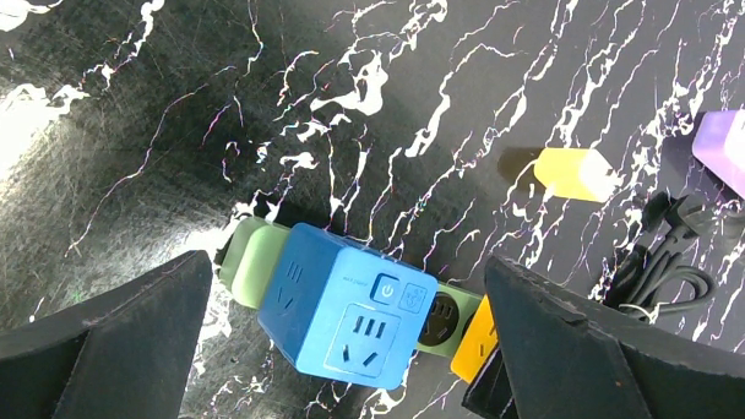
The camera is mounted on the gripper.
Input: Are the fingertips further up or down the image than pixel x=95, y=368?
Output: up
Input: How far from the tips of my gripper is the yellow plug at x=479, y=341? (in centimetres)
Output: about 18.2 cm
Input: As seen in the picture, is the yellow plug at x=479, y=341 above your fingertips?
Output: no
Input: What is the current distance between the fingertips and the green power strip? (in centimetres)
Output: about 11.5 cm
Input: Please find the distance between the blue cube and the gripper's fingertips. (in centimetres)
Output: about 6.7 cm
